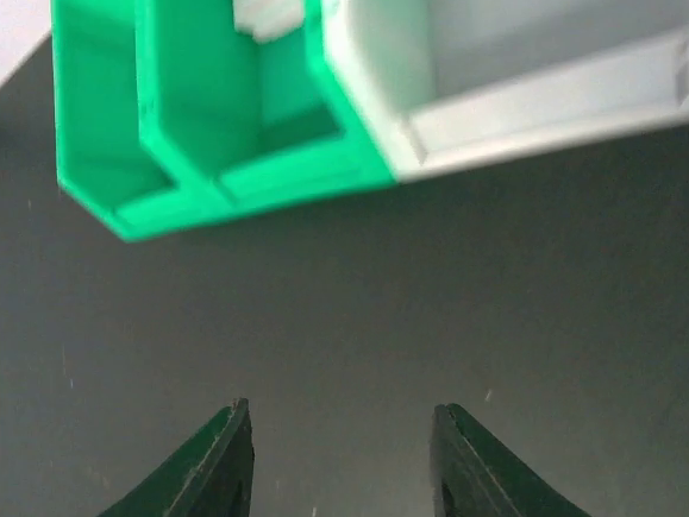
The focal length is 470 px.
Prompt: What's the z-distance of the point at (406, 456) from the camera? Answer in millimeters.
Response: 245 mm

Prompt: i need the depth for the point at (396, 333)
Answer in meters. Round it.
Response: 0.25 m

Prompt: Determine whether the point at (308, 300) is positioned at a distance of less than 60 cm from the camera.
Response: yes

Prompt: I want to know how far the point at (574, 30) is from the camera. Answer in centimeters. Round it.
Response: 20 cm

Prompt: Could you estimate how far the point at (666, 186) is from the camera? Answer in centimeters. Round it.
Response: 18 cm

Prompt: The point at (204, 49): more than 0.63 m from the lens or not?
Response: no

